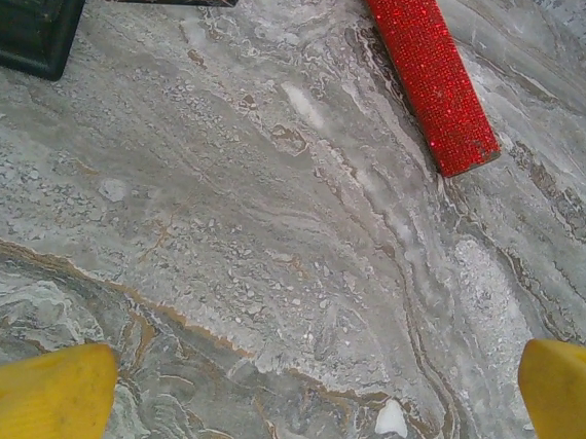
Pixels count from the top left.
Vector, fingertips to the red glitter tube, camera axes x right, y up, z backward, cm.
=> (9.4, 7.9, -15.8)
